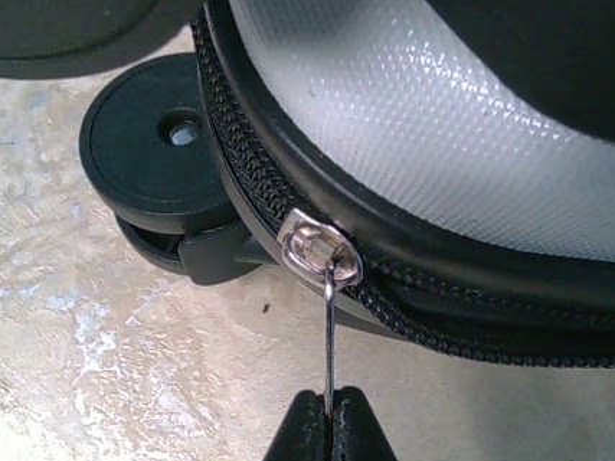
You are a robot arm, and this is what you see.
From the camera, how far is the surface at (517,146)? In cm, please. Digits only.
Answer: 7.4
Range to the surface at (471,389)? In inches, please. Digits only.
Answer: 7.2
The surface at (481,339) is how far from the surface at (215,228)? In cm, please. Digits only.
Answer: 8.2
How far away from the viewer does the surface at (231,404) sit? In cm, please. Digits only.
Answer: 18.0
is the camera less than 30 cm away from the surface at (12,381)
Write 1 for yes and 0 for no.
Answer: 1
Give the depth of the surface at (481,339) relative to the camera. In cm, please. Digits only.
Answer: 9.5
